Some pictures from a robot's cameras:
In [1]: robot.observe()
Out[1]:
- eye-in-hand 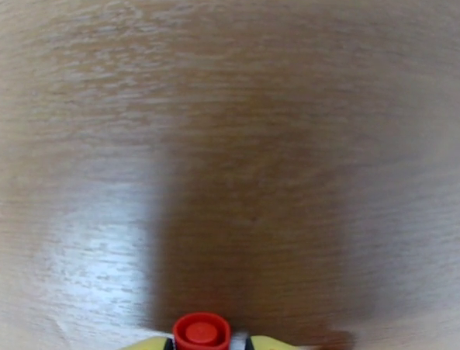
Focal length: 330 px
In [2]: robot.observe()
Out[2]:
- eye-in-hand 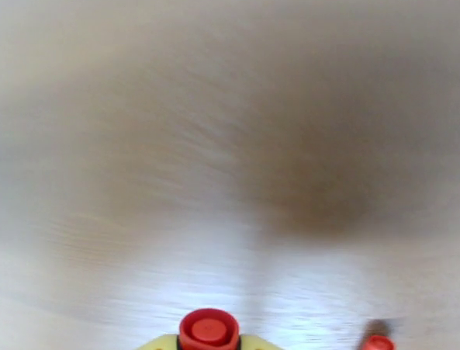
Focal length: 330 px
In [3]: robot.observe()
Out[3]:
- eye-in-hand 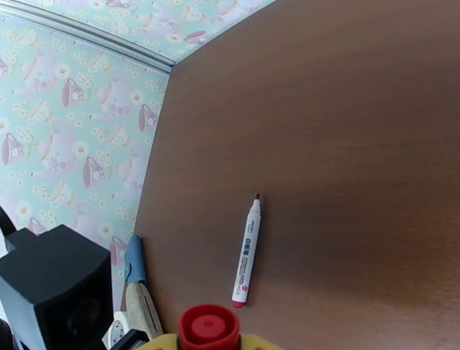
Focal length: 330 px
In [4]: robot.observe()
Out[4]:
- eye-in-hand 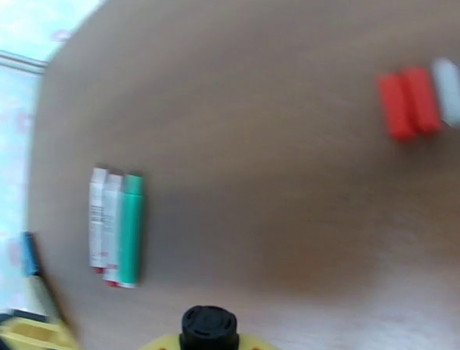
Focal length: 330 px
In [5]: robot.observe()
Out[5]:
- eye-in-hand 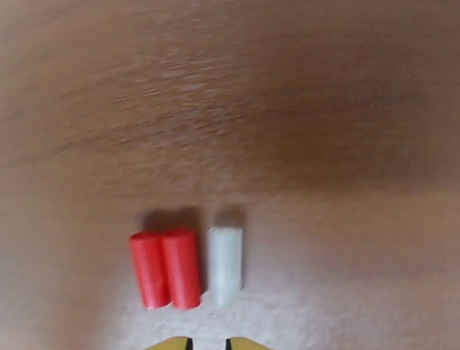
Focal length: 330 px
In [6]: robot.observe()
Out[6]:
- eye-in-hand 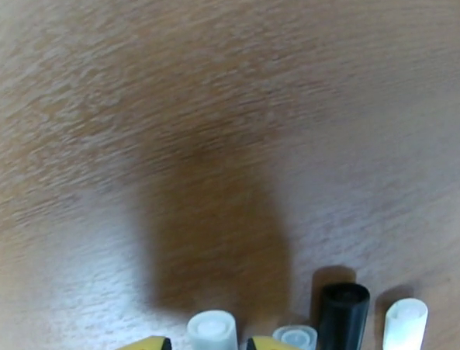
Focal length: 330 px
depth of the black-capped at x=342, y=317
0.092 meters

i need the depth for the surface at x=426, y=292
0.104 meters

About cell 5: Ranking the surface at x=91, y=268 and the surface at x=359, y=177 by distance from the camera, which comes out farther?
the surface at x=91, y=268

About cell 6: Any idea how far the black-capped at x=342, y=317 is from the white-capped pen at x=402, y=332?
0.028 meters

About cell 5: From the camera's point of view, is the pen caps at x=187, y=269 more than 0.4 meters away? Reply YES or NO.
NO

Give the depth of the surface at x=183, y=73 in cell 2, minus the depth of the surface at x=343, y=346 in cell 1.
0.058 meters

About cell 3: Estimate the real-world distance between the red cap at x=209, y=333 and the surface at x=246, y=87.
0.432 meters

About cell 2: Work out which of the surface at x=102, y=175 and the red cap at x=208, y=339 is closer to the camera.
the red cap at x=208, y=339

